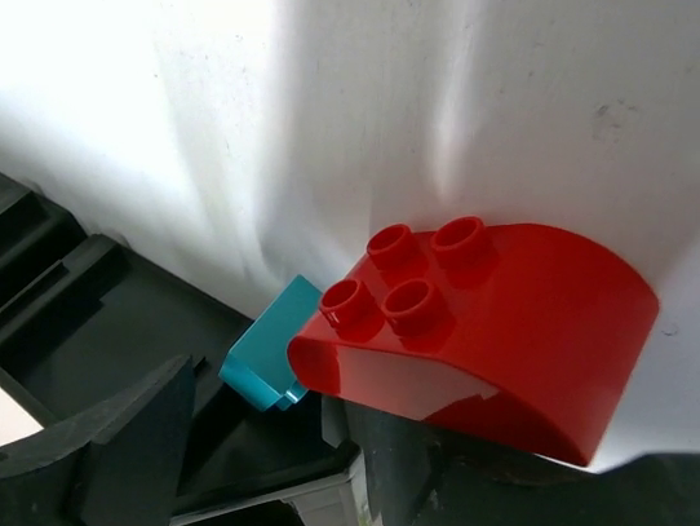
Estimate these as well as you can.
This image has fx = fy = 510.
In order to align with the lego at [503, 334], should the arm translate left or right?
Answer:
Right.
